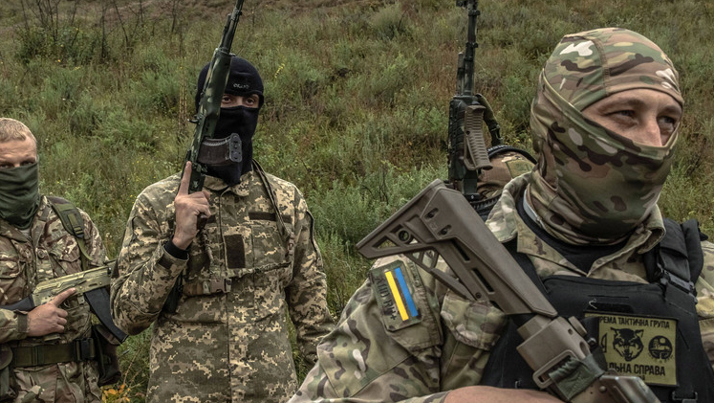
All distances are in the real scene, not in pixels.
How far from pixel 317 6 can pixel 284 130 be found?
9.47 m

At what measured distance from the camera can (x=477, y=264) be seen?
149 centimetres

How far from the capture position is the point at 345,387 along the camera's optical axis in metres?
1.51

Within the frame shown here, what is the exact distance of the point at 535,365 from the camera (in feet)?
4.59

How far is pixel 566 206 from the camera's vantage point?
1627 mm

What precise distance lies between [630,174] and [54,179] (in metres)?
7.28

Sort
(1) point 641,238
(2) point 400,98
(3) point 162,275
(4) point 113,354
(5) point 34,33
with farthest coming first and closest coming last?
(5) point 34,33 → (2) point 400,98 → (4) point 113,354 → (3) point 162,275 → (1) point 641,238

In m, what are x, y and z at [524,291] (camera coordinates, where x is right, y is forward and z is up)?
(0.31, 1.44, -0.17)

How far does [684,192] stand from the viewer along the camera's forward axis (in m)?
6.52

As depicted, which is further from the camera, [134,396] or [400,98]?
[400,98]

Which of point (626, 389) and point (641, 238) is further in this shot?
point (641, 238)

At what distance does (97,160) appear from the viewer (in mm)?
8208

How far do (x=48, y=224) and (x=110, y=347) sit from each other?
2.03 feet

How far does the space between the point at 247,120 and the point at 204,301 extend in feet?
2.56

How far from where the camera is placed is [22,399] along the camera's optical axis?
295cm

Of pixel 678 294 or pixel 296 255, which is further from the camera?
pixel 296 255

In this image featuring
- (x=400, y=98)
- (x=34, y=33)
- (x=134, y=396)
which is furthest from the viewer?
(x=34, y=33)

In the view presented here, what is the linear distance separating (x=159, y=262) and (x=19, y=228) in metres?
0.83

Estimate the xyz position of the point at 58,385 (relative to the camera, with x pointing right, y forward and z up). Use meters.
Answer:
(-1.24, 3.05, -0.77)

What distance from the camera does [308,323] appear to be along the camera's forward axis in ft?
10.7

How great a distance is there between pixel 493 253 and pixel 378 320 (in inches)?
10.7

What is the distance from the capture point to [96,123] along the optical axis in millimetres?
9511

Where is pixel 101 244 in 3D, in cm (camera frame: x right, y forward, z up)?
(-120, 346, -20)
